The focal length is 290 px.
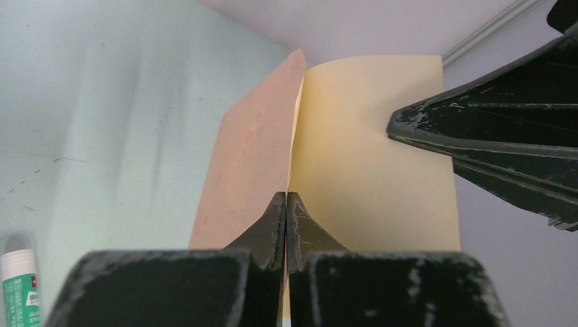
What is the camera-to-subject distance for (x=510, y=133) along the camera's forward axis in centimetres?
11.6

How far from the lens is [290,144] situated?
0.142 m

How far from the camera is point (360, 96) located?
144 mm

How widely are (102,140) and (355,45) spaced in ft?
2.043

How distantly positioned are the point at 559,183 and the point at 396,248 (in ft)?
0.210

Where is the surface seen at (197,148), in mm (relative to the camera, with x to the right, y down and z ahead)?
(-134, -21, 418)

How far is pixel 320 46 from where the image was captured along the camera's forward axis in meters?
0.727

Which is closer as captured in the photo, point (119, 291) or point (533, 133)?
point (119, 291)

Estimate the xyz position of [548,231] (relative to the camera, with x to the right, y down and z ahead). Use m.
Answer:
(0.536, 0.141, 0.605)

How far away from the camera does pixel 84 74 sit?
0.365 m

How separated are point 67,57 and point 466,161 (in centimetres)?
44.5

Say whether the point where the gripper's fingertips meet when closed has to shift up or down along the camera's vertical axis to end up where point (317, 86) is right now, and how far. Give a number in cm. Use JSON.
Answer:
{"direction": "up", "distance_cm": 6.0}

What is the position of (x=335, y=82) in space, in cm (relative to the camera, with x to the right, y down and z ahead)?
(2.3, -4.3, 15.3)

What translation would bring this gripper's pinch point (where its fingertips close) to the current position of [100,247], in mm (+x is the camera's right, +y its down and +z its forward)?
(-190, 65, 143)

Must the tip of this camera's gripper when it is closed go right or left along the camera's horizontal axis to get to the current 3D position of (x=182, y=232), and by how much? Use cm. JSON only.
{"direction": "left", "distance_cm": 12.9}

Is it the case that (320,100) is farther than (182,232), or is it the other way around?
(182,232)

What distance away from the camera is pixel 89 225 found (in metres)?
0.295

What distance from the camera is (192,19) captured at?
1.773ft

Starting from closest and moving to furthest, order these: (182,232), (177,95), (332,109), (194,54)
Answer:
(332,109), (182,232), (177,95), (194,54)

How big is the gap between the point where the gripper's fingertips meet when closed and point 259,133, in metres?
0.049

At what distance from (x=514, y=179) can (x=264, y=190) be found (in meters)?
0.107

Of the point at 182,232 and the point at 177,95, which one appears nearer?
the point at 182,232

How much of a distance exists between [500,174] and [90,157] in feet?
1.223

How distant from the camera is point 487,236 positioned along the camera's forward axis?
27.13 inches

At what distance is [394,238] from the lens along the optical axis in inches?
4.68

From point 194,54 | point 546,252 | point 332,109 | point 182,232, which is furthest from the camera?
point 546,252

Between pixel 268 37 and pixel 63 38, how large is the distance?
0.410 meters
